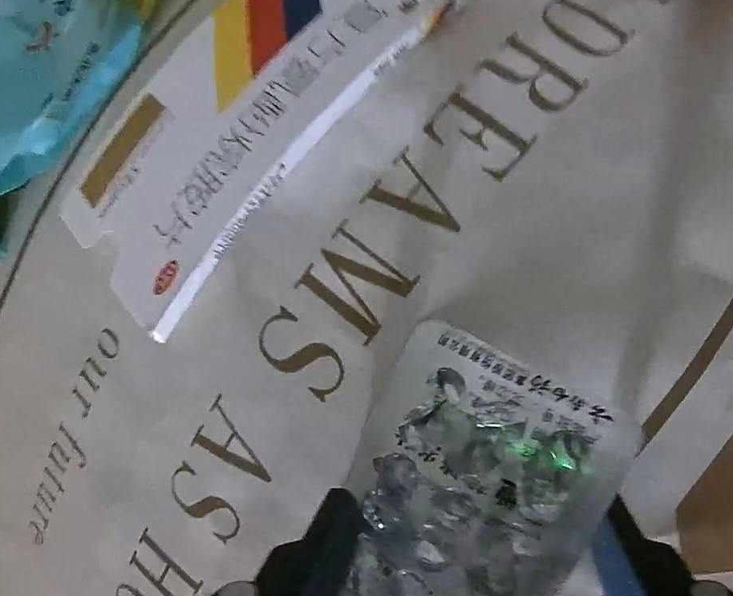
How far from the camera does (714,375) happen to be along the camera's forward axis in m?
0.10

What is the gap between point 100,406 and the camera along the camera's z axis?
148 mm

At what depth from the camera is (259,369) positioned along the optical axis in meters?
0.13

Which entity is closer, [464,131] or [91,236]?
[464,131]

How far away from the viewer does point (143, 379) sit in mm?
144

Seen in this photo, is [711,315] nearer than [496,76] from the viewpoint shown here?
Yes

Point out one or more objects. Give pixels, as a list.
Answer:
- blue-green bag [56,41]
- silver blister pack [475,537]
- white medicine box [259,111]

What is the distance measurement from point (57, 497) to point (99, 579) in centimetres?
3.5

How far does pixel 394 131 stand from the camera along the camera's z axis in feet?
0.43

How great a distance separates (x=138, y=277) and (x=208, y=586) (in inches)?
3.82

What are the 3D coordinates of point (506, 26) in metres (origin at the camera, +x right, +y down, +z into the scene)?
(0.037, -0.084, 0.129)

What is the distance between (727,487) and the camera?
0.10m

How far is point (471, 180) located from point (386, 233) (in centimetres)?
2.6

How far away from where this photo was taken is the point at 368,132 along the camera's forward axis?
13.5 cm

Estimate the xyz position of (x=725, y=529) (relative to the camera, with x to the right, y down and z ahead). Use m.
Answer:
(0.093, 0.060, 0.093)

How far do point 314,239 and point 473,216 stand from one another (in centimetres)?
4.3

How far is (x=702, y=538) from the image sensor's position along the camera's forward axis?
0.311ft

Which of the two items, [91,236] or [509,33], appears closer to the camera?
[509,33]
